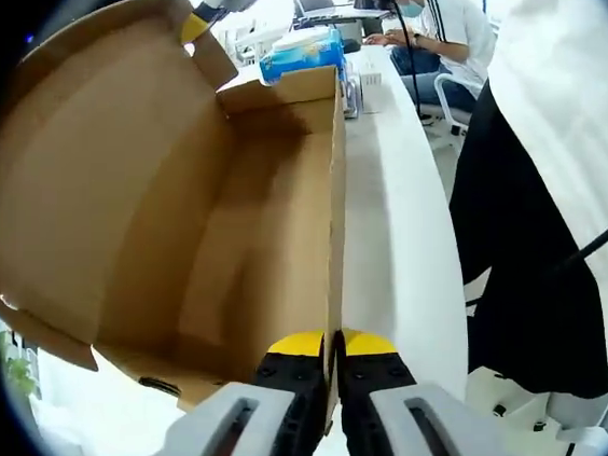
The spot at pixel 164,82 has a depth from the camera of 16 cm.
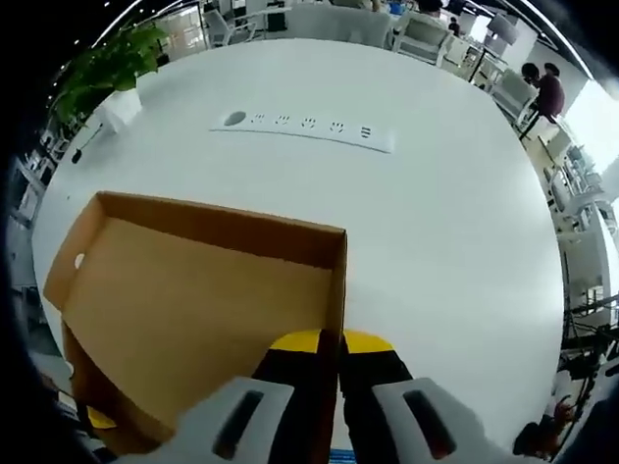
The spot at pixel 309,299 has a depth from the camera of 14 cm.
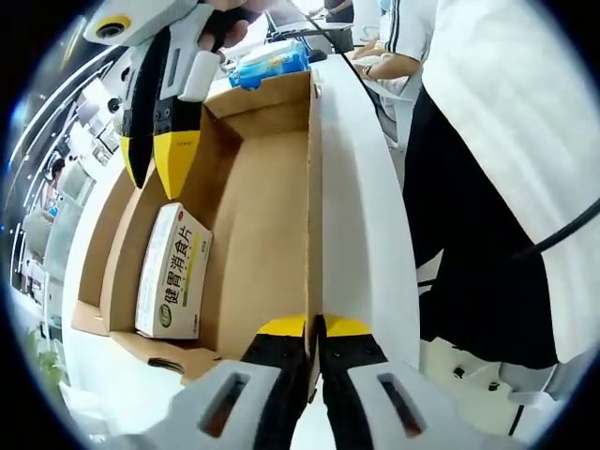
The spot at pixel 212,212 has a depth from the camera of 22 cm.
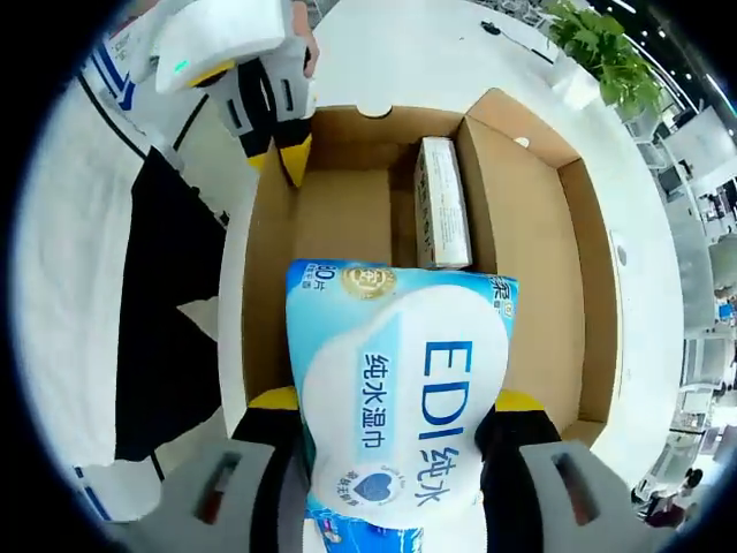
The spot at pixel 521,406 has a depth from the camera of 8 cm.
